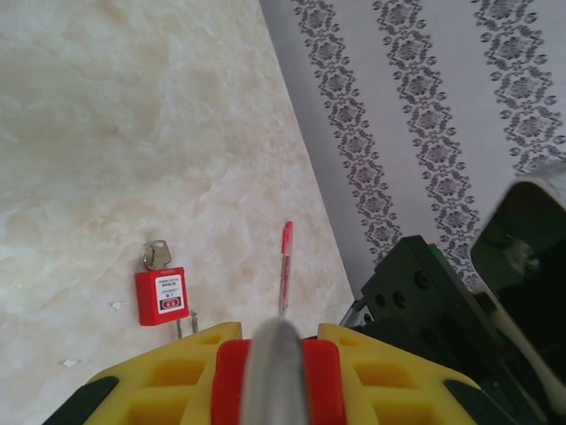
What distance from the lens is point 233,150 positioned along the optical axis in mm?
454

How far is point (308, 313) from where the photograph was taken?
0.52m

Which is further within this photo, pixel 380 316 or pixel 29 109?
pixel 29 109

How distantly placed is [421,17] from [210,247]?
0.50m

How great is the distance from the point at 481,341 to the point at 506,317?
1.4 cm

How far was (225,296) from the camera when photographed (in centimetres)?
38.5

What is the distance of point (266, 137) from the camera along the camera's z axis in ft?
1.74

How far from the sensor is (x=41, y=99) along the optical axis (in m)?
0.27

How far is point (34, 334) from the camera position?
229mm

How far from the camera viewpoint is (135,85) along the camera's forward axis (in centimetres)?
34.5

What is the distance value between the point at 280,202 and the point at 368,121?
24.7cm

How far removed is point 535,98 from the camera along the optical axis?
511 millimetres

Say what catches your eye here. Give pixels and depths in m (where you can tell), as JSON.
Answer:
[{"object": "worktop", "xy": [106, 132], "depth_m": 0.307}, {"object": "red padlock", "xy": [161, 297], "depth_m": 0.293}, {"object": "steel bar", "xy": [276, 372]}, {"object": "silver key", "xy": [157, 256], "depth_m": 0.309}]

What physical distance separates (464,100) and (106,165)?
536mm

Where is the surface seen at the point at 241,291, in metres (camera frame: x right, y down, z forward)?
(-0.041, 0.090, 0.409)

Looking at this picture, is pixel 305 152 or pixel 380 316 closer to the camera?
pixel 380 316

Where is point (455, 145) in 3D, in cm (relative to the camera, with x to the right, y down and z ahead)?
(29.9, -11.7, 57.8)

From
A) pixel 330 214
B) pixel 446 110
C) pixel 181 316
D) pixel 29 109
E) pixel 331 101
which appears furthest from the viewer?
pixel 330 214
